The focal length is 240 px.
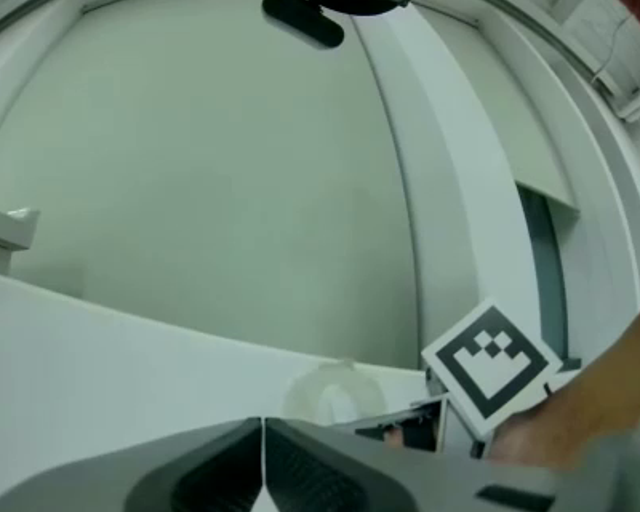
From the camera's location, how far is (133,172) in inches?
19.45

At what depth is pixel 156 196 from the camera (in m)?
0.501

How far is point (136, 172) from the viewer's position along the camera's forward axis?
1.629ft

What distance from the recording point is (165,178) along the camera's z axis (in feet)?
1.694

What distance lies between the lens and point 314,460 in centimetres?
7.2

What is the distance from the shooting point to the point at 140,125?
0.525 meters

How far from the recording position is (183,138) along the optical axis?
21.54 inches
